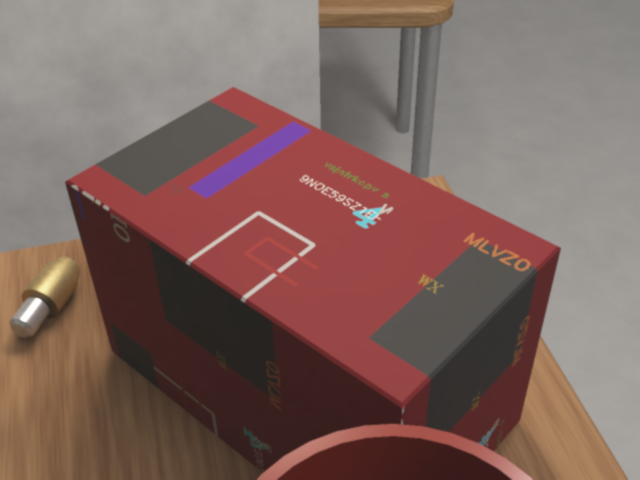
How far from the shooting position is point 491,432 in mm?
259

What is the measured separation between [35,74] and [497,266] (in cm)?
46.4

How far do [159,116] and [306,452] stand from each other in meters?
0.505

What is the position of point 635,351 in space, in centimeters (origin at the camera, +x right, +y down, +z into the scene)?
(46.9, 16.6, 124.4)

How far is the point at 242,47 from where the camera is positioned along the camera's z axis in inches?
24.46

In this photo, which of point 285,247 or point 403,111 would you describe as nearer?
point 285,247

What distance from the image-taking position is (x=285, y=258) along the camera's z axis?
0.226 meters

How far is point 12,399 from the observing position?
0.956ft

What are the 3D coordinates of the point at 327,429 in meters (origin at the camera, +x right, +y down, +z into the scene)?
(0.002, 0.050, 0.220)

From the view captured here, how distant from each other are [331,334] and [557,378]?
123mm

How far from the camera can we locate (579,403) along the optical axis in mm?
286

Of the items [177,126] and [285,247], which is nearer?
[285,247]

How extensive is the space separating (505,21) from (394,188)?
1.892 m

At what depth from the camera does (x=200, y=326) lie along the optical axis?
24.1cm

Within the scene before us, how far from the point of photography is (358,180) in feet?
0.822

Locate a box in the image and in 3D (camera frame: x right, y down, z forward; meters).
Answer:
[307, 283], at (-0.003, 0.011, 0.218)

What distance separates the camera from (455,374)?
20.7 centimetres
